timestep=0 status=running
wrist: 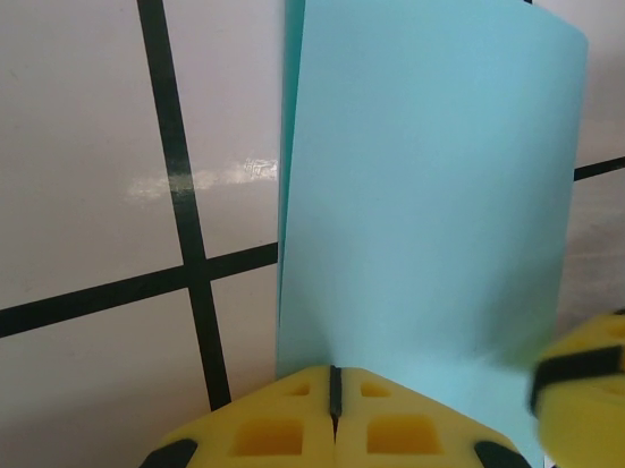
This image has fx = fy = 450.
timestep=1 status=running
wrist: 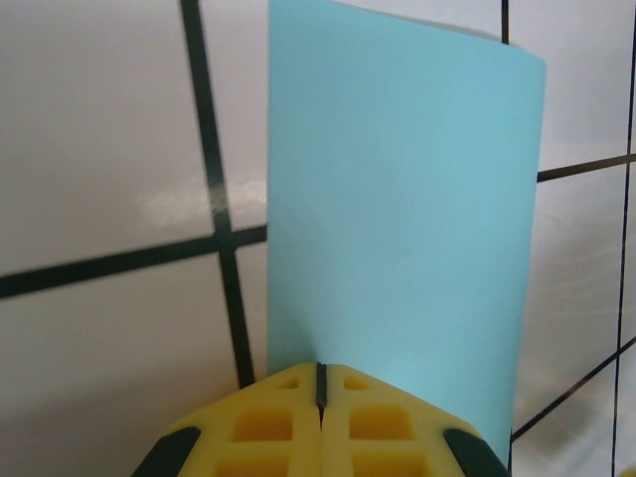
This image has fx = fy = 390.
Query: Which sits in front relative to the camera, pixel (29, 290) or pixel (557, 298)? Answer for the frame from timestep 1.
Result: Pixel (29, 290).
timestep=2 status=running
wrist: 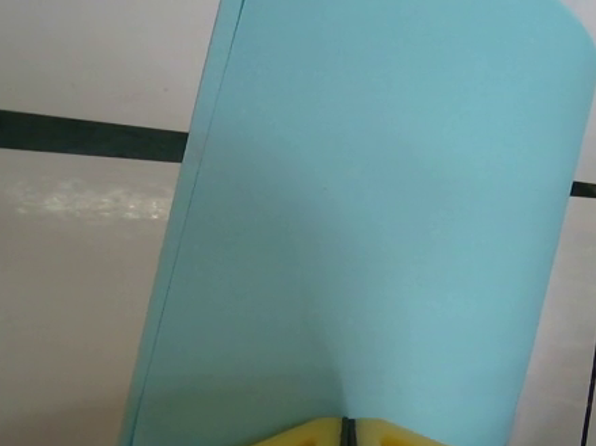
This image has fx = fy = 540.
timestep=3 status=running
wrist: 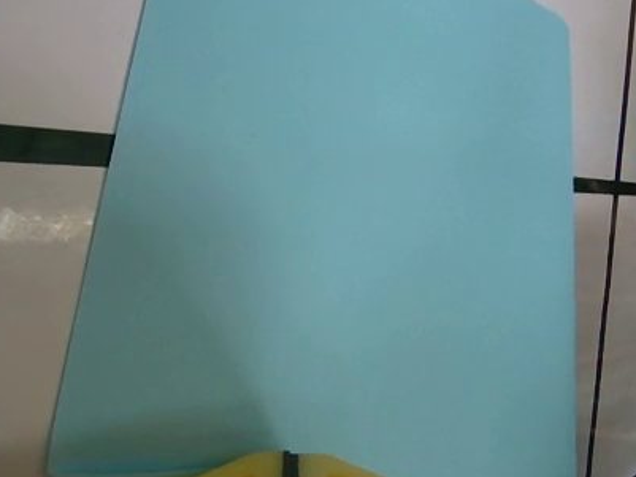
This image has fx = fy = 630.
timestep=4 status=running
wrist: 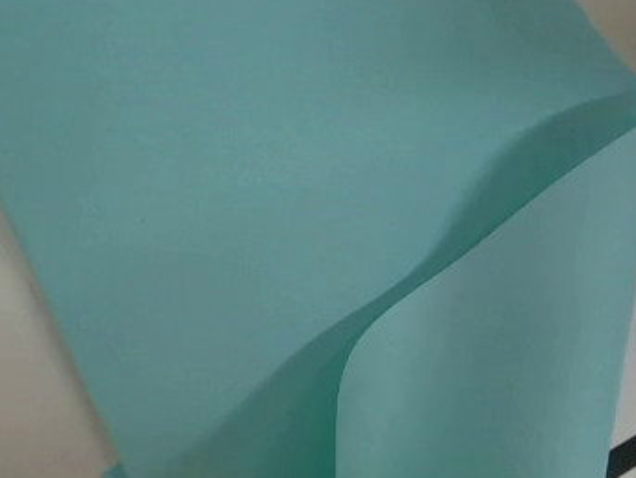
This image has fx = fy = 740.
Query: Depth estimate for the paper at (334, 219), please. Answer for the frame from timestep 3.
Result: 103 mm.
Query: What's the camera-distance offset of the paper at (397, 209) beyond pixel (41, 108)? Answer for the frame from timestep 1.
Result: 43 mm.
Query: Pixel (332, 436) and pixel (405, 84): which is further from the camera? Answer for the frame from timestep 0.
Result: Pixel (405, 84).
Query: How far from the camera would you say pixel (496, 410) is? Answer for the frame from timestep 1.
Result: 144 mm.
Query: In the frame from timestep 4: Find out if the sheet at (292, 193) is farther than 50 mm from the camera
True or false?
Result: True.
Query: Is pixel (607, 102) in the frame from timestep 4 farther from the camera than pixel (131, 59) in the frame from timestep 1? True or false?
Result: True.
